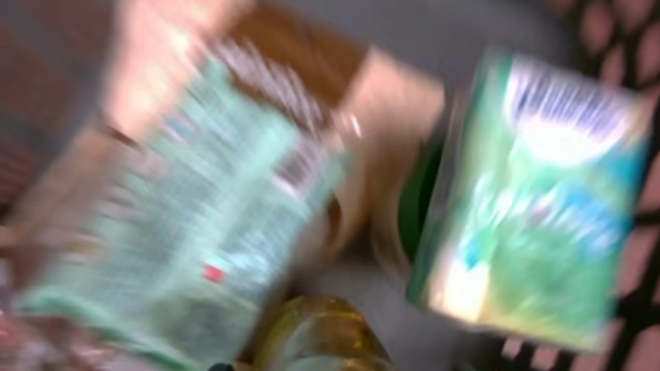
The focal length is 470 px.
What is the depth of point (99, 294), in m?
0.16
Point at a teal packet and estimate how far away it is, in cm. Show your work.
Pixel: (531, 209)
Edges: (439, 175), (628, 227)
Apparent span = sqrt((628 - 439)^2 + (227 - 175)^2) = 196 px
Actual span: about 5.4 cm
Distance from the camera = focal length * actual span / apparent span = 470 * 5.4 / 196 = 12.9 cm
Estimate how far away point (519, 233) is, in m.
0.13
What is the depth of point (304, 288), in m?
0.23
